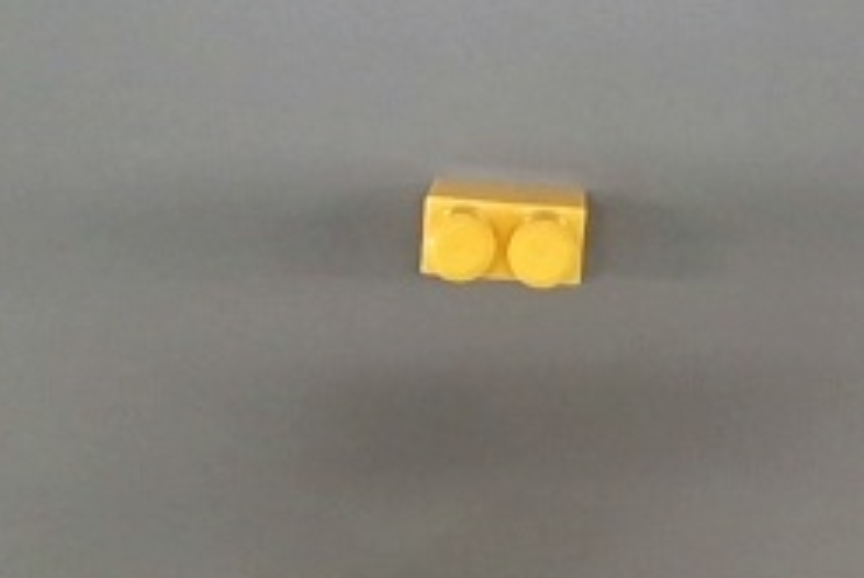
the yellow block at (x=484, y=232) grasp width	0.037 m
